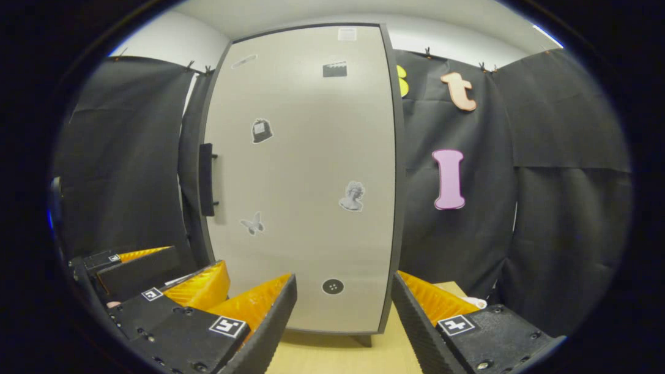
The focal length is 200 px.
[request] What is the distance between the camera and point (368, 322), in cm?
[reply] 31.0 cm.
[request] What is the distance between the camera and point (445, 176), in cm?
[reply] 76.3 cm.
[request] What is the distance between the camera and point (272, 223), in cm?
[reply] 31.8 cm.
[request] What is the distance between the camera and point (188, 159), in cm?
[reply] 88.5 cm.
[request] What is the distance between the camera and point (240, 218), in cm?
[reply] 32.6 cm.
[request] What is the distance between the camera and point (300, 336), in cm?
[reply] 42.1 cm.
